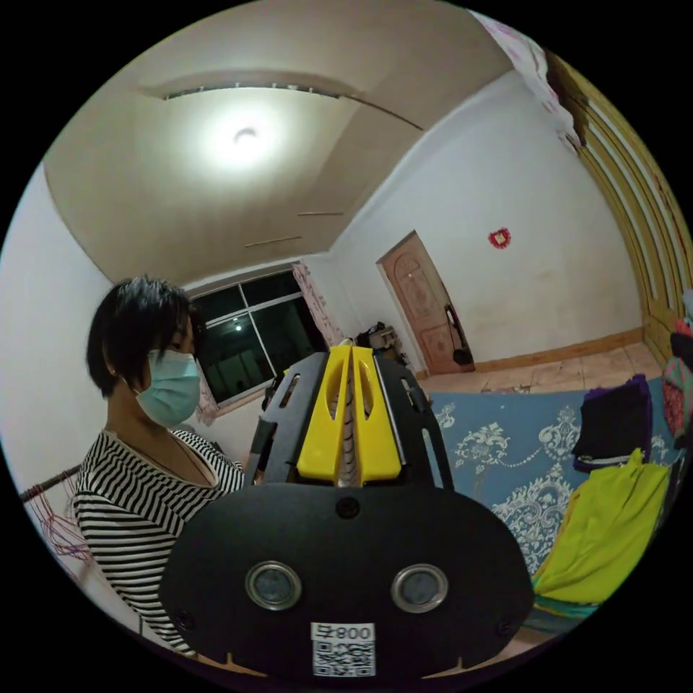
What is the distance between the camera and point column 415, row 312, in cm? approx. 424.7 cm
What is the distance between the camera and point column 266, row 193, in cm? approx. 242.3 cm
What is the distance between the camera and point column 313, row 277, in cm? approx. 506.2 cm
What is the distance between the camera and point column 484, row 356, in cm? approx. 319.7 cm
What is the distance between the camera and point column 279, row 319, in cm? approx. 487.9 cm
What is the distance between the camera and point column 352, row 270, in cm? approx. 505.9 cm
